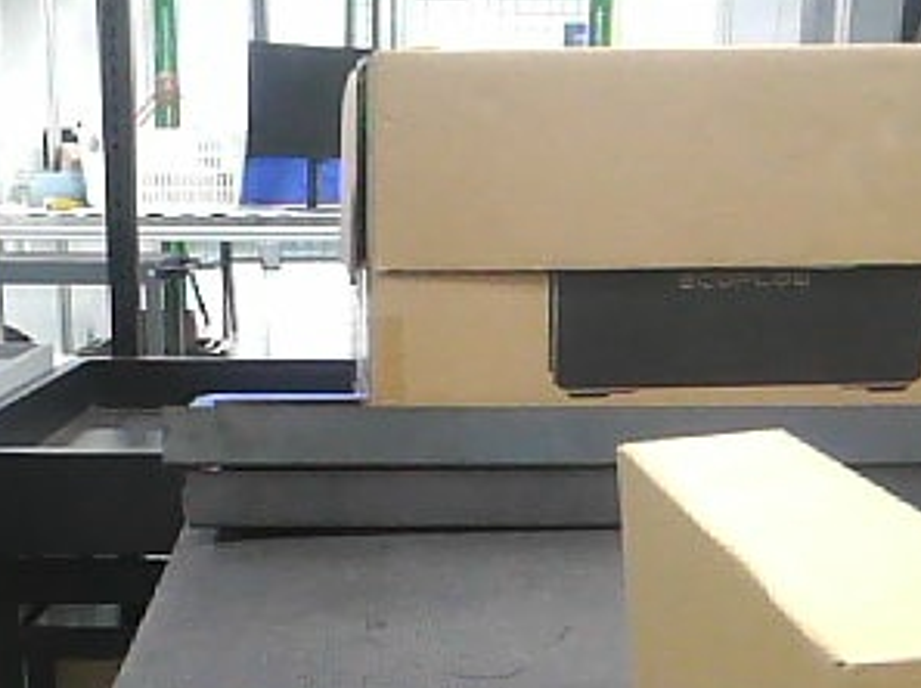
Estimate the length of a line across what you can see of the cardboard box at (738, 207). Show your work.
True size: about 22.4 cm
Edges: (738, 48), (738, 401)
Size in the image = 401 - 48 = 353 px
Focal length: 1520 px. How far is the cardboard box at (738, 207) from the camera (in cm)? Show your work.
Distance = focal length * true size / size in the image = 1520 * 22.4 / 353 = 96.5 cm
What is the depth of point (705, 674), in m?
0.397
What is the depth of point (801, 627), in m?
0.308
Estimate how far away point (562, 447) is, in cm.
99.5
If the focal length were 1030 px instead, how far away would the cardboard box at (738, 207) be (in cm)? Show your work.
Distance = focal length * true size / size in the image = 1030 * 22.4 / 353 = 65.4 cm
